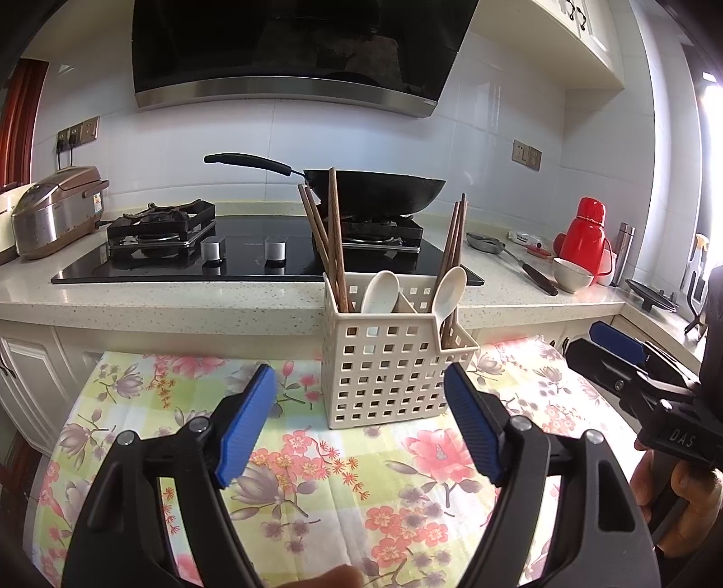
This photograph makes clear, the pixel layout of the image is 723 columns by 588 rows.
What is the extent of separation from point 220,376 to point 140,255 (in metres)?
0.295

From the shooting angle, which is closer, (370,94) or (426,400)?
(426,400)

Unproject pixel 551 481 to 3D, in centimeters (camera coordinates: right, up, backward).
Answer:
(21.7, -20.8, -20.7)

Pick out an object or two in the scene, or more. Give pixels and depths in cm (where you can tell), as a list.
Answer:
- cream perforated utensil basket (389, 376): 24.8 cm
- rice cooker (59, 208)
- speckled counter (181, 303): 28.2 cm
- floral tablecloth (294, 489): 20.3 cm
- white spoon (382, 292): 27.5 cm
- wok (371, 190): 45.8 cm

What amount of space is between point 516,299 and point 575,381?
19.8 cm

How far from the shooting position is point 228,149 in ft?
2.267

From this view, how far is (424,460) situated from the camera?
0.247m

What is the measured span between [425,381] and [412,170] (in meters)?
0.785

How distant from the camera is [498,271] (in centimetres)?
55.2

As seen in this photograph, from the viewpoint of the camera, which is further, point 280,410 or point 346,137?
point 346,137

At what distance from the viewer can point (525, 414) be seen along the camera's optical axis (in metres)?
0.311

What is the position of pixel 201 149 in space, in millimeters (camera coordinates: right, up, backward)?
(-487, 456, -664)

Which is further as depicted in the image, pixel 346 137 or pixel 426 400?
pixel 346 137

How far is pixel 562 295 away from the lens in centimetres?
47.9

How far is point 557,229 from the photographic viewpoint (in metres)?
1.027

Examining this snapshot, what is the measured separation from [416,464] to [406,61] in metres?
0.857

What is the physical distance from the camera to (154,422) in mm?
225

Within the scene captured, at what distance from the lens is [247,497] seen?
0.604 feet
